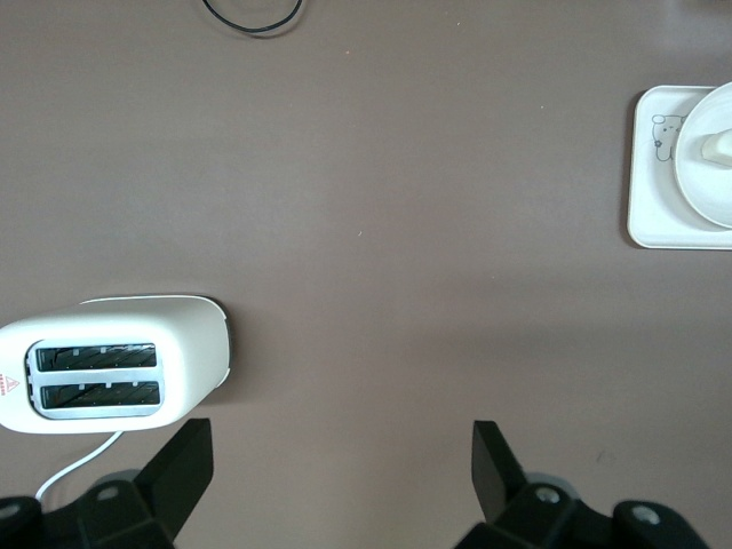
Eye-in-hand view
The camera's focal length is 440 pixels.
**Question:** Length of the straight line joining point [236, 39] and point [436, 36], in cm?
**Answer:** 27.1

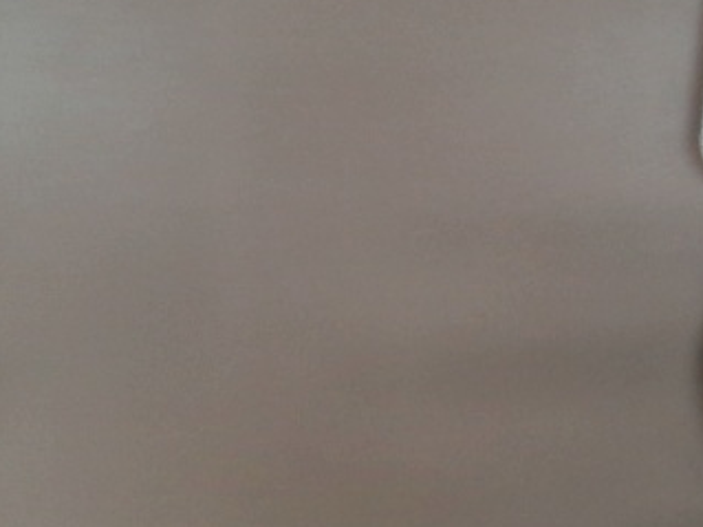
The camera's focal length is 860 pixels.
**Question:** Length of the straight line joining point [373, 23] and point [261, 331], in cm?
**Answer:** 21.3

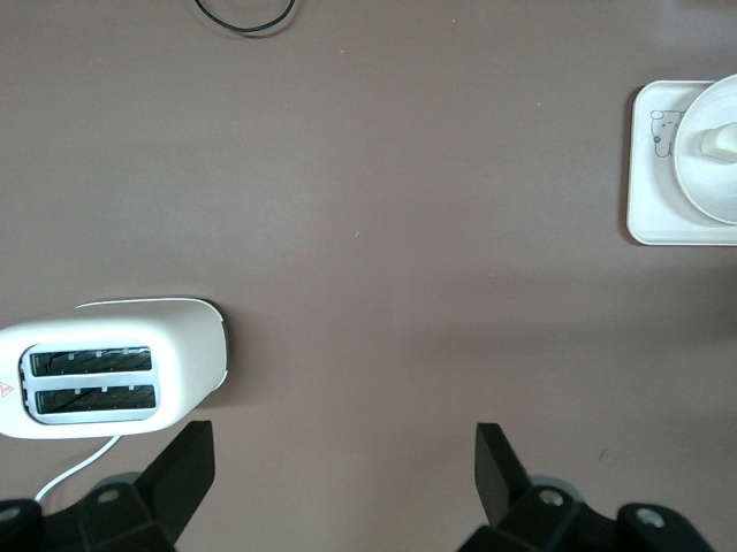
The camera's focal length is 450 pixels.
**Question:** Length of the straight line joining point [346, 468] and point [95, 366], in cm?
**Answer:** 35.8

